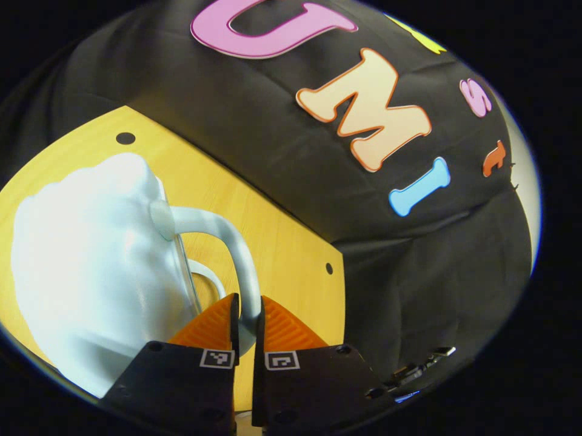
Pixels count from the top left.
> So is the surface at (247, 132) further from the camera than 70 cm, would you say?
no
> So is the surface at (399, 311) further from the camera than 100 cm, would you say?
no
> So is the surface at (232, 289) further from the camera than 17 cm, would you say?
yes
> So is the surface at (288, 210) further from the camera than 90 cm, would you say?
no
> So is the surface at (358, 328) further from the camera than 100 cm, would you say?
no
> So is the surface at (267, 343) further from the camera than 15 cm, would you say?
no
